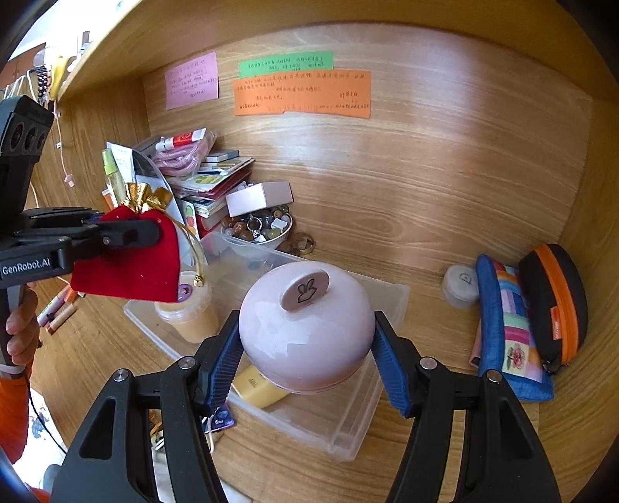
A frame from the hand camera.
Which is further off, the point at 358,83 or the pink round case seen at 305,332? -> the point at 358,83
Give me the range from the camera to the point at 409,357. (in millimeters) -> 76 millimeters
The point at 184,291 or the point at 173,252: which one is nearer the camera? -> the point at 173,252
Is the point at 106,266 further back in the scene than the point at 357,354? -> yes
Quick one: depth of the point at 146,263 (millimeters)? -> 132 millimeters
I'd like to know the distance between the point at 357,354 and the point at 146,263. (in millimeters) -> 137 millimeters
